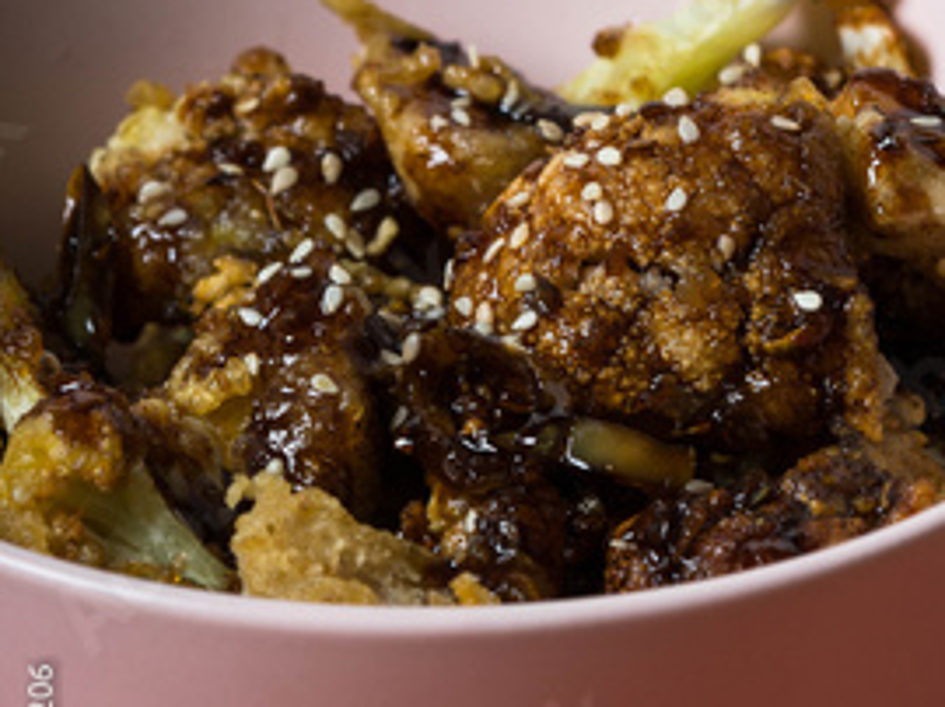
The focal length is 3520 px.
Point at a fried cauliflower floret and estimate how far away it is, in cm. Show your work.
Location: (687, 271)
Edges: (484, 222), (869, 316)
Size in the image = √((869 − 484)² + (316 − 222)²) = 396 px
Real size ≈ 5.0 cm
Distance from the camera = focal length × real size / size in the image = 3520 × 5.0 / 396 = 44.4 cm
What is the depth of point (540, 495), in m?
0.437
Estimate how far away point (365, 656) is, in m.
0.393
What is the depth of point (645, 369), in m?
0.440
